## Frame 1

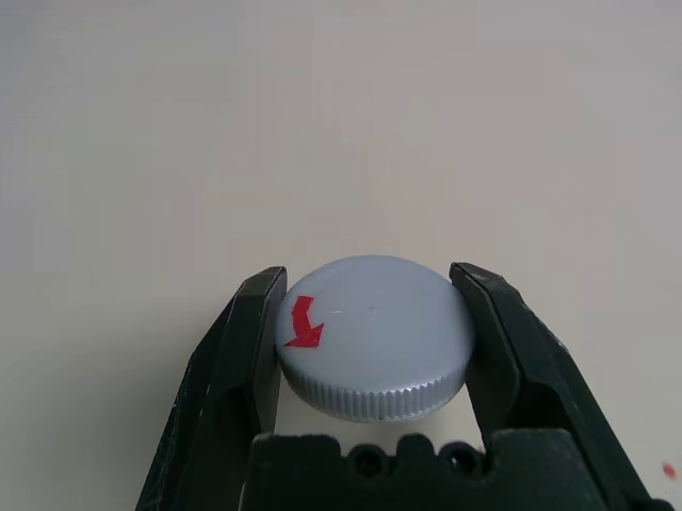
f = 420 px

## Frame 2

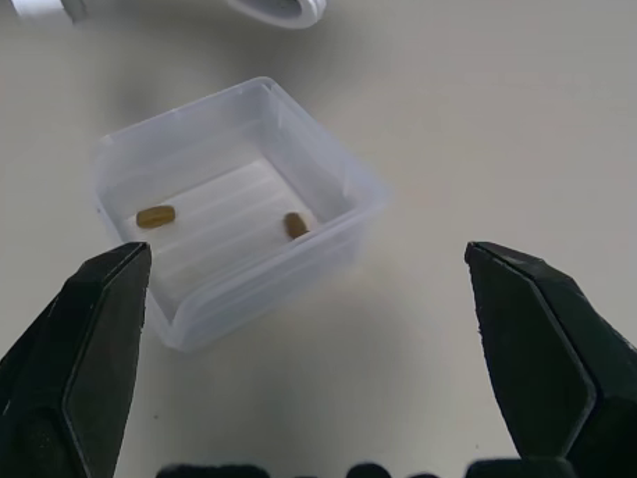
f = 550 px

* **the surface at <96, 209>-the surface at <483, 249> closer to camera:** surface at <483, 249>
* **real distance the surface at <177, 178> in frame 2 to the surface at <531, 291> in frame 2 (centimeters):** 21.5
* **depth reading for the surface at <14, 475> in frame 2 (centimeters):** 6.6
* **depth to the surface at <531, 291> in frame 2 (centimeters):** 10.0
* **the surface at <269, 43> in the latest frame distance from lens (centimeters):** 36.2
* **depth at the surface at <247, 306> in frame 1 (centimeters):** 9.6
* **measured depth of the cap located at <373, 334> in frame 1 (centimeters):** 9.6
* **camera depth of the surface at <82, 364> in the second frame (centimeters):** 8.0
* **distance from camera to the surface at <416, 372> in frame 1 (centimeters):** 8.9
